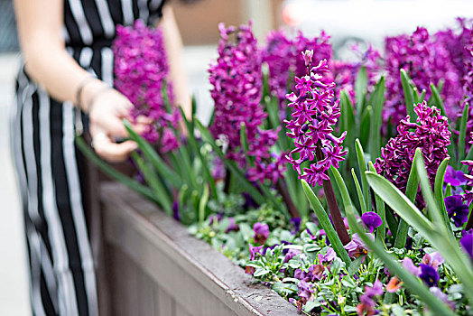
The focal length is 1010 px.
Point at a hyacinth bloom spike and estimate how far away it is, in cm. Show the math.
Location: (317, 134)
Edge pixels: (306, 51), (344, 244)
Apparent size = sqrt((344 - 306)^2 + (244 - 51)^2) = 197 px
Actual size ≈ 24.1 cm
Distance = focal length * actual size / apparent size = 1010 * 24.1 / 197 = 123.6 cm
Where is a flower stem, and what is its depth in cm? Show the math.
Location: (332, 202)
Edge pixels: (317, 143), (345, 244)
Apparent size = sqrt((345 - 317)^2 + (244 - 143)^2) = 105 px
Actual size ≈ 13.6 cm
Distance = focal length * actual size / apparent size = 1010 * 13.6 / 105 = 130.8 cm
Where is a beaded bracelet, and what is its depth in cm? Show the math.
Location: (81, 88)
Edge pixels: (76, 105), (89, 75)
Apparent size = sqrt((89 - 76)^2 + (105 - 75)^2) = 33 px
Actual size ≈ 5.7 cm
Distance = focal length * actual size / apparent size = 1010 * 5.7 / 33 = 174.5 cm
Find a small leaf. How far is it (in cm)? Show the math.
Location: (412, 198)
Edge pixels: (399, 247), (419, 148)
Apparent size = sqrt((419 - 399)^2 + (247 - 148)^2) = 101 px
Actual size ≈ 12.5 cm
Distance = focal length * actual size / apparent size = 1010 * 12.5 / 101 = 125.0 cm
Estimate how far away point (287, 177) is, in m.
1.61
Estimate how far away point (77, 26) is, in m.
1.97
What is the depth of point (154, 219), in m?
1.77
